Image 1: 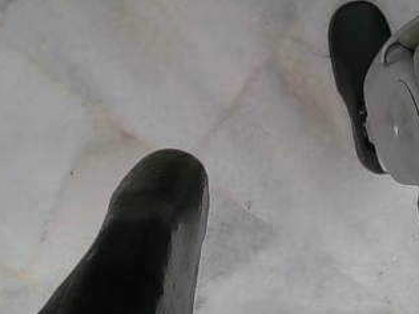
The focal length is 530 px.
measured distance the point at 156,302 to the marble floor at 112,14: 22 in
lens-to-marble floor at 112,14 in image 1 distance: 24 in
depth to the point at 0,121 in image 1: 26 in
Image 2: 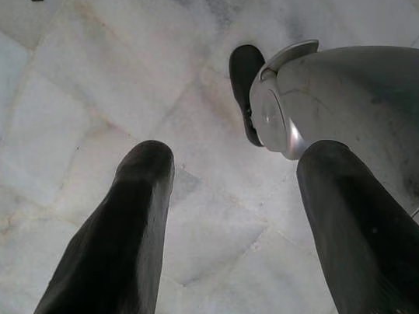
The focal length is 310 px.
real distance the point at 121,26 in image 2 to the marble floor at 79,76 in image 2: 5 in
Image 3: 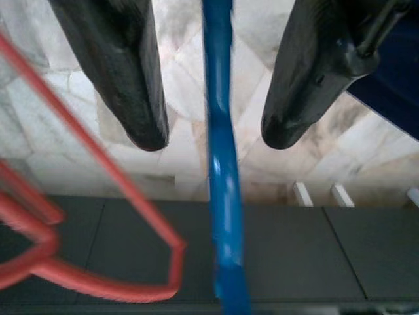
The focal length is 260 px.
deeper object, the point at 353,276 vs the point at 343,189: the point at 343,189
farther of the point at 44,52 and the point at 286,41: the point at 44,52
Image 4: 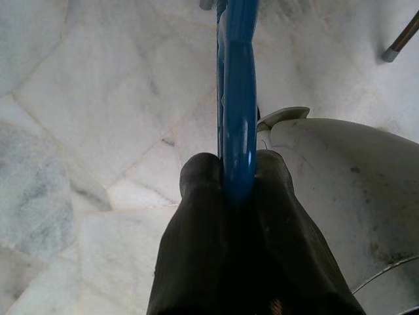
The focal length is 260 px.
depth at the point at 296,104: 23 in
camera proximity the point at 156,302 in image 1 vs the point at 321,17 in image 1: the point at 156,302 in image 1
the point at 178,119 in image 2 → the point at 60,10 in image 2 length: 11 in
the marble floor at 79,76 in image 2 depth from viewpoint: 23 in
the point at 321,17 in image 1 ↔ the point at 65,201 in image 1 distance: 15 in
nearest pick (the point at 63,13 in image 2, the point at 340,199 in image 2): the point at 340,199 in image 2
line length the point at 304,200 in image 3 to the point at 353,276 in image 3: 15 in
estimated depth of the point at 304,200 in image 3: 43 in
